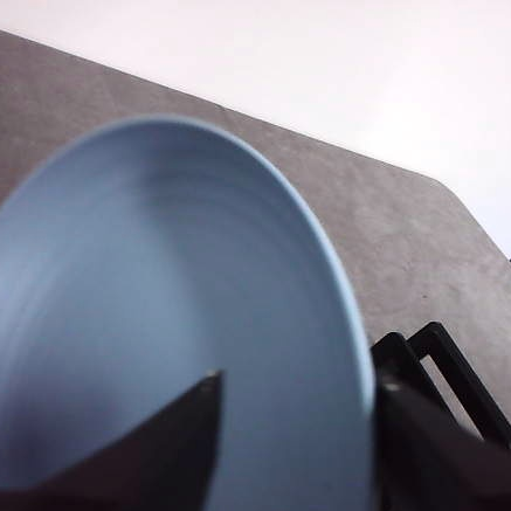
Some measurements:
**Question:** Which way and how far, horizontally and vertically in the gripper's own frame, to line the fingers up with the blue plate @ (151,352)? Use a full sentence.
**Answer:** The in-plane displacement from the gripper axis to the blue plate @ (151,352) amounts to 56 mm to the left and 24 mm down.

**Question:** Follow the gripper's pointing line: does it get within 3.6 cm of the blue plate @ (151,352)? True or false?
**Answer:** false

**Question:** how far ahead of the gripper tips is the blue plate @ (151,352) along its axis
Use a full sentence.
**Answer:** The gripper's remaining advance to be level with the blue plate @ (151,352) is 64 mm.

